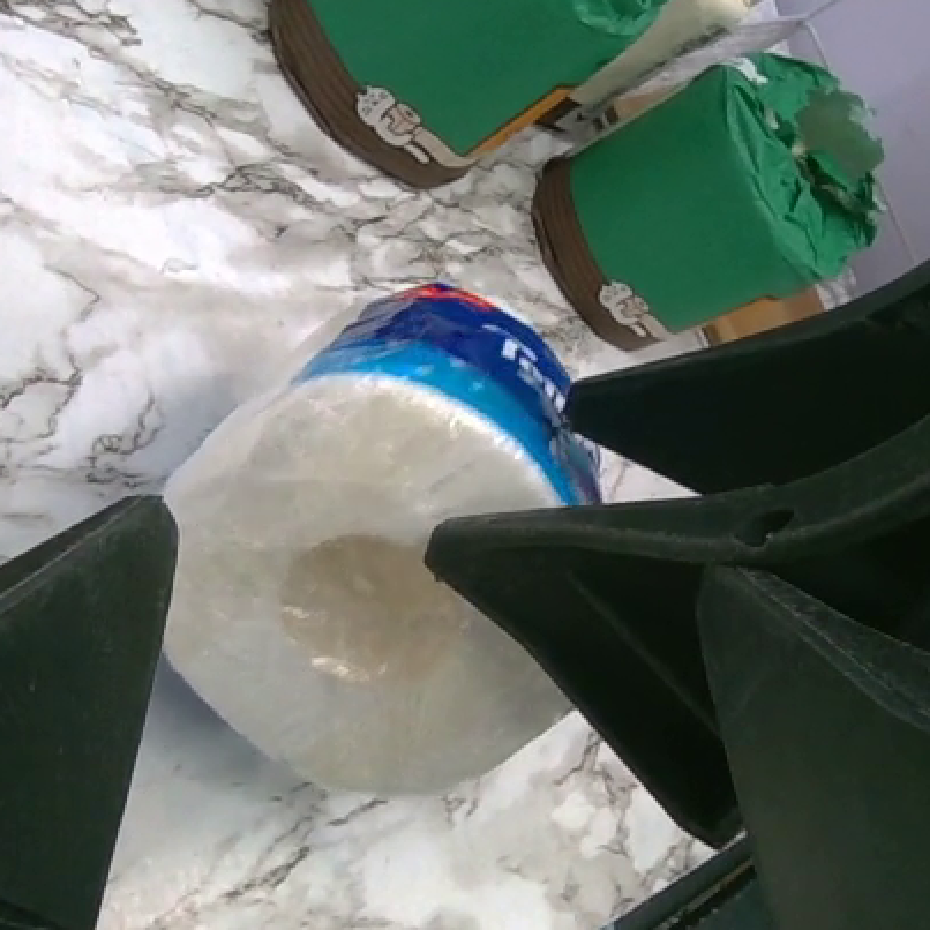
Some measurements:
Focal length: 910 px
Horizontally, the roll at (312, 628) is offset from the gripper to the left.
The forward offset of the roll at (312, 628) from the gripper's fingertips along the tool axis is 23 millimetres.
